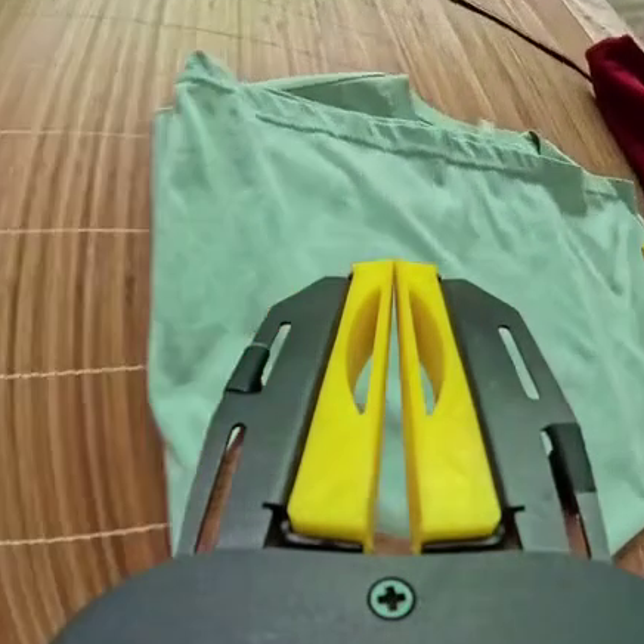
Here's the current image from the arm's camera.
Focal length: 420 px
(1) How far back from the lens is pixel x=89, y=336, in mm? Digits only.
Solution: 202
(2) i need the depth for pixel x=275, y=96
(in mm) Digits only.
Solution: 292
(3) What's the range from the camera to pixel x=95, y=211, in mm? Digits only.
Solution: 223
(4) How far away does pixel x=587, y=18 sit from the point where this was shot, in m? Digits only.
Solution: 1.048
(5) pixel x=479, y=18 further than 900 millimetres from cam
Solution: nope
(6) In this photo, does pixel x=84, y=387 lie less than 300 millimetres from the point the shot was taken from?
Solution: yep
